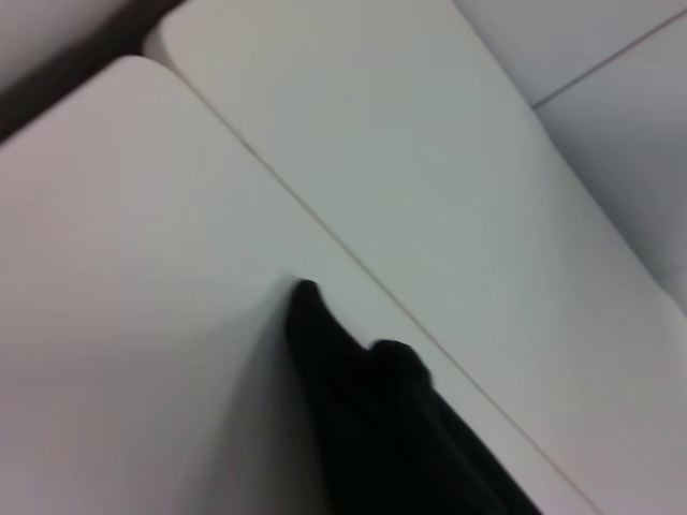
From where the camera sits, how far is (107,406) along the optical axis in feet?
0.77

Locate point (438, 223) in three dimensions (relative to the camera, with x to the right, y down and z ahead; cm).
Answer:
(8.2, -3.0, 52.4)

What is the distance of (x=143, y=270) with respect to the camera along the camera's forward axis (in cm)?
27.5

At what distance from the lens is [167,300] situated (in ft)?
0.91

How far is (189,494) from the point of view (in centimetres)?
24.5

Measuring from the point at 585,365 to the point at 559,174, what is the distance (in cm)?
34.6

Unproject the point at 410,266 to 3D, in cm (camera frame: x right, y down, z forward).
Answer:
(5.2, 0.4, 45.8)

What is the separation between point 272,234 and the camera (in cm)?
35.5

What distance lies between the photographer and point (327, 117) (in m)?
0.47

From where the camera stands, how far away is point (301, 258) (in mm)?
365

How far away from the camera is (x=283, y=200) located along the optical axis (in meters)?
0.38

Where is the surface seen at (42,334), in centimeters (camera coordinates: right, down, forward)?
(-10.1, 2.5, 22.8)

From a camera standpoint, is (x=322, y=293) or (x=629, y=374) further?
(x=629, y=374)

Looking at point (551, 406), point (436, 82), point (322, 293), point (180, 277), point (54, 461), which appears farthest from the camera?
point (436, 82)

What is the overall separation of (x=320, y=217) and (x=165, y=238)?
0.12m

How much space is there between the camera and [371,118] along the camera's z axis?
1.703ft

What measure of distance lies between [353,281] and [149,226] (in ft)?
0.47

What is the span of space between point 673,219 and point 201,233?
83.6 cm

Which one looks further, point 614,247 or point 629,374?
point 614,247

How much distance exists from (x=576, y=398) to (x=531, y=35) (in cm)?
47.5

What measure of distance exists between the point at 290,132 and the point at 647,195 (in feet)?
2.29

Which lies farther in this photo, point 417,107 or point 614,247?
point 614,247

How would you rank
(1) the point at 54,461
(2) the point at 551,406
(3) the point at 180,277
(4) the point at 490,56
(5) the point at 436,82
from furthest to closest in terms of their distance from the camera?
(4) the point at 490,56 → (5) the point at 436,82 → (2) the point at 551,406 → (3) the point at 180,277 → (1) the point at 54,461
